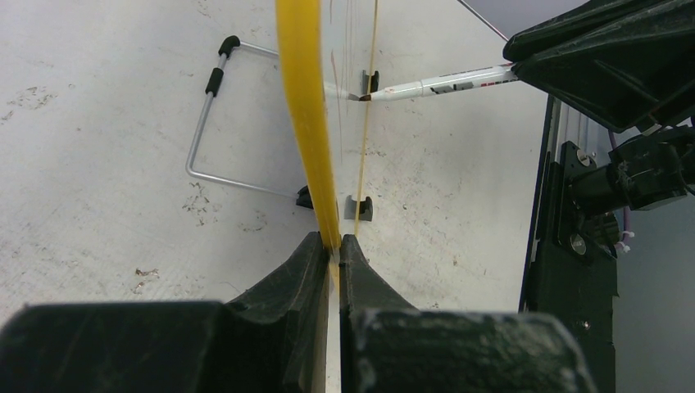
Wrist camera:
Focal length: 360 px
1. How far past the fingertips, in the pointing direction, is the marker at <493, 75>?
about 3.8 in
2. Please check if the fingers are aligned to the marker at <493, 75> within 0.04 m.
no
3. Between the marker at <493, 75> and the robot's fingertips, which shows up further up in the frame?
the marker at <493, 75>
